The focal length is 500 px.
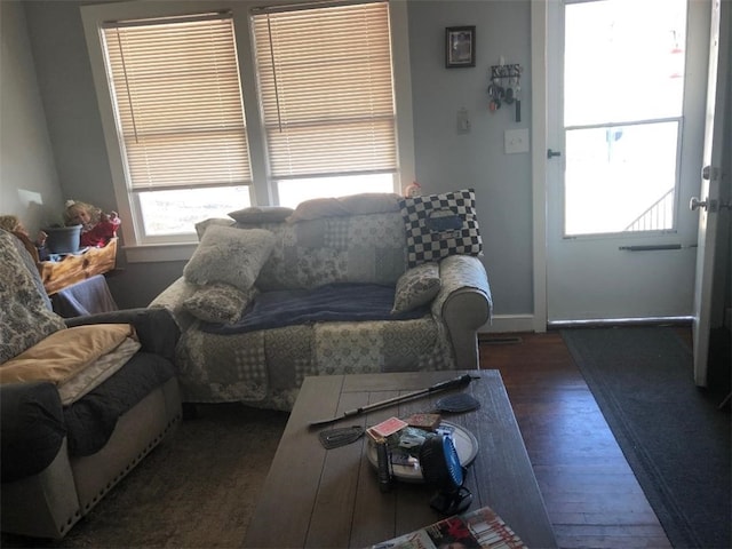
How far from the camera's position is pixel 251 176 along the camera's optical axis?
10.6ft

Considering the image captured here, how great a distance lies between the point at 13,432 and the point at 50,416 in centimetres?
10

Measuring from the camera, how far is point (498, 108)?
9.60 ft

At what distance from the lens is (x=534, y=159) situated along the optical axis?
296 centimetres

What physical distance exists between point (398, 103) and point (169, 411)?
207cm

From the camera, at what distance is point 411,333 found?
215cm

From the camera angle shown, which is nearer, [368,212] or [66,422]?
[66,422]

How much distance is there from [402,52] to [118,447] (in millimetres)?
2463

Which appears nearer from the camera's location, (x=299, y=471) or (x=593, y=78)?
(x=299, y=471)

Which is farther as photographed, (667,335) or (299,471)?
(667,335)

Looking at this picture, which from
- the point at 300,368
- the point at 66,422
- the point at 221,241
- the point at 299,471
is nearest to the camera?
the point at 299,471

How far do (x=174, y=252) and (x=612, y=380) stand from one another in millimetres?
2680

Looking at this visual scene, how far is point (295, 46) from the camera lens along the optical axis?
118 inches

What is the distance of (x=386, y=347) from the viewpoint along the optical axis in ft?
7.11

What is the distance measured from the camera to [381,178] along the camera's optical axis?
3197 mm

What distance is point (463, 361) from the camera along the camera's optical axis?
2146mm

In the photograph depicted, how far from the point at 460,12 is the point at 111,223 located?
7.97ft

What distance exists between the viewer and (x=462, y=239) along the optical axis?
8.60 ft

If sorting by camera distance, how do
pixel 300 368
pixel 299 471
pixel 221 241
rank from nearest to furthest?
pixel 299 471
pixel 300 368
pixel 221 241

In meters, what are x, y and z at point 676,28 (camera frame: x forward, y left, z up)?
(2.80, -1.72, 1.37)

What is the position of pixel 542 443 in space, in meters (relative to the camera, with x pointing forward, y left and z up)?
(2.03, -0.71, -0.68)

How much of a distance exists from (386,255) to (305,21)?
1.48 metres

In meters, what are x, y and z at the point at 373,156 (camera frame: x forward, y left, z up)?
(3.13, -0.05, 0.73)
